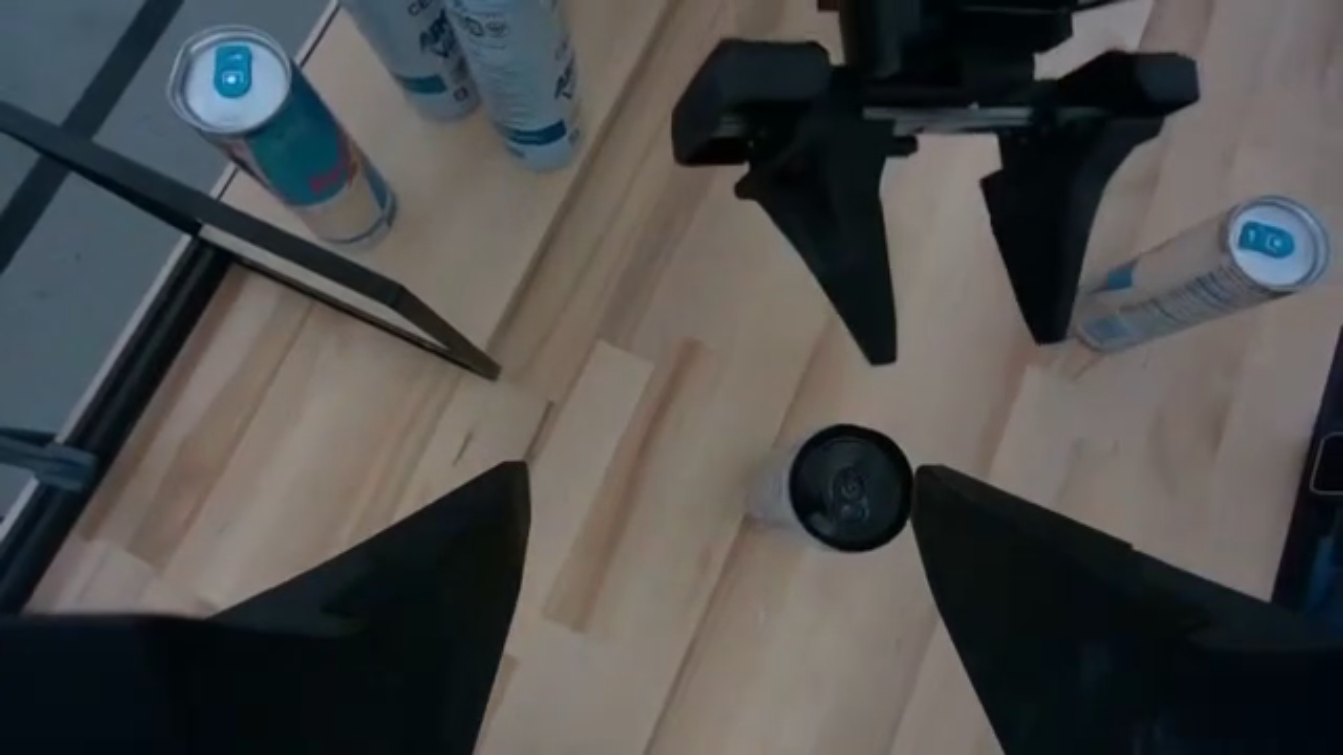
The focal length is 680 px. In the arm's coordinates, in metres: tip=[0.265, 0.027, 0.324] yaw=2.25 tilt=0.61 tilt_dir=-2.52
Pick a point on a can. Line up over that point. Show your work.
Can: pixel (850, 487)
Spot straight below the gripper: (675, 552)
Gap right in the picture ≈ 0.070 m
Gap up in the picture ≈ 0.023 m
Picture right, in the arm's axes = (cos(yaw), sin(yaw)) = (cos(2.25), sin(2.25)) = (-0.628, 0.778)
Picture up, in the arm's axes = (-sin(yaw), cos(yaw)) = (-0.778, -0.628)
Move = gap right × picture right + gap up × picture up = 0.070 × (-0.628, 0.778) + 0.023 × (-0.778, -0.628) = (-0.062, 0.040) m
Goal = tip + move = (0.265, 0.027) + (-0.062, 0.040) = (0.203, 0.067) m
Distance to move = √((-0.062)² + 0.040²) = 0.074 m
Lined up before moving (within 0.02 m)? 0.074 ≥ 0.02, so no
